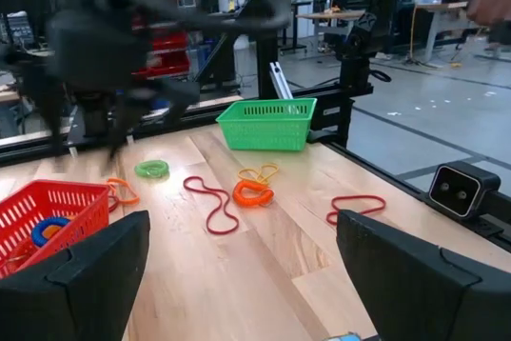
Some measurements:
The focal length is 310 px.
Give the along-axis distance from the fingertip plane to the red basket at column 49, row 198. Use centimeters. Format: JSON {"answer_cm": 24}
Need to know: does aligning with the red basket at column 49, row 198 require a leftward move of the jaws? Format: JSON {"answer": true}
